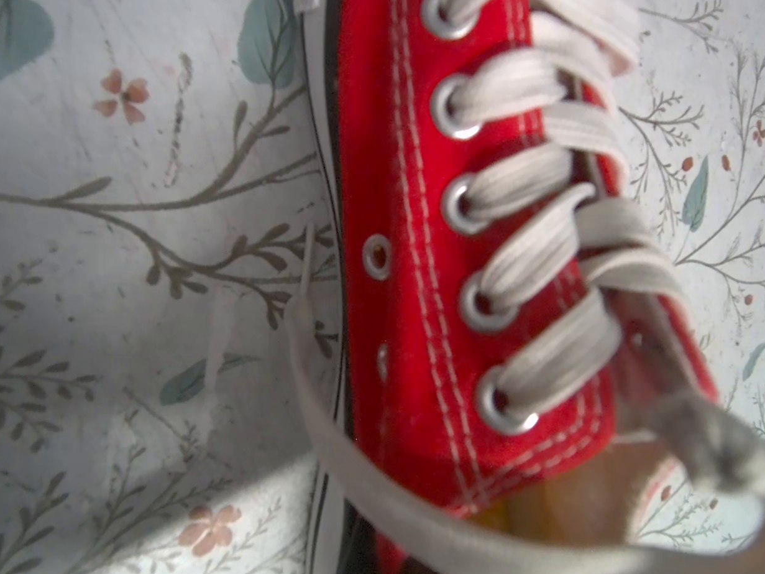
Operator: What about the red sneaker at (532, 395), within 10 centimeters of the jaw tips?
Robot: yes
